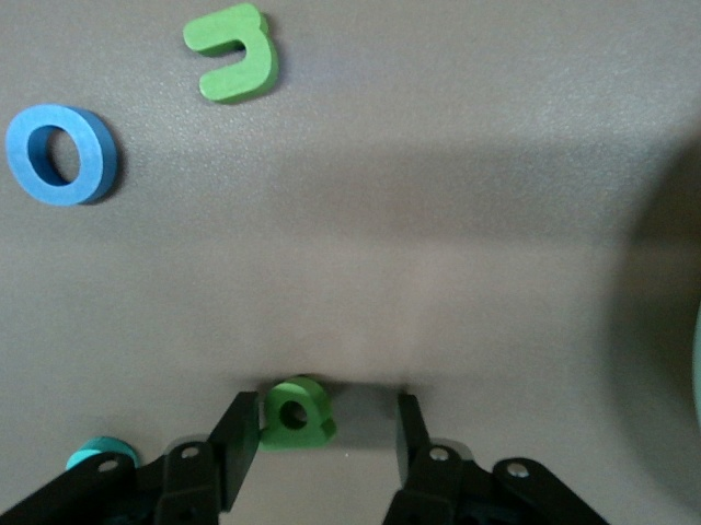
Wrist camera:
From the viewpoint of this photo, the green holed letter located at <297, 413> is 153 millimetres away.
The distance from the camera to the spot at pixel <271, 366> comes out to 154 millimetres.
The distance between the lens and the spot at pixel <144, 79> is 133 millimetres.
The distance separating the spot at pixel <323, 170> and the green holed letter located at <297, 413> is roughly 87 millimetres.
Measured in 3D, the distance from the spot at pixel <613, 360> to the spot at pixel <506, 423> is 43 millimetres.
